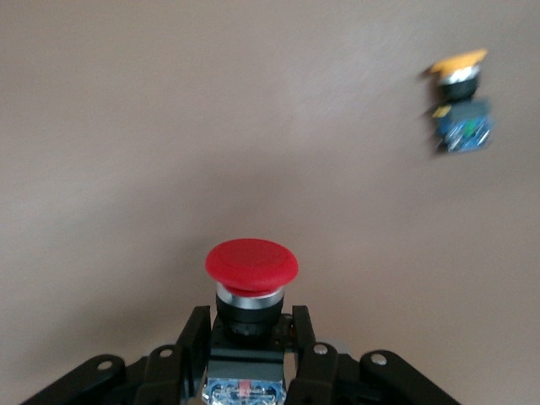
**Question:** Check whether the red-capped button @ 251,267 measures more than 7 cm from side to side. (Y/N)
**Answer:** N

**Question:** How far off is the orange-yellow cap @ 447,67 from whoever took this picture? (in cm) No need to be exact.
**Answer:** 27 cm

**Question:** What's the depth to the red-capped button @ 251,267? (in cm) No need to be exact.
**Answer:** 13 cm

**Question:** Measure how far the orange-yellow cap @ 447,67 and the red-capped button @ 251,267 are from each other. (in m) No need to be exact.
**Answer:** 0.25 m

